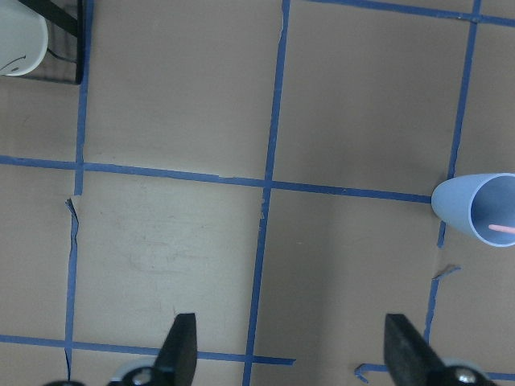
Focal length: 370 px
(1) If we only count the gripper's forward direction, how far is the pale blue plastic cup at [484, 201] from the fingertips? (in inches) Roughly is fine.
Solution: 13 in
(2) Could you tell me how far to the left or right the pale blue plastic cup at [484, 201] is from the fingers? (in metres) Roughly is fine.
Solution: 0.27 m to the right
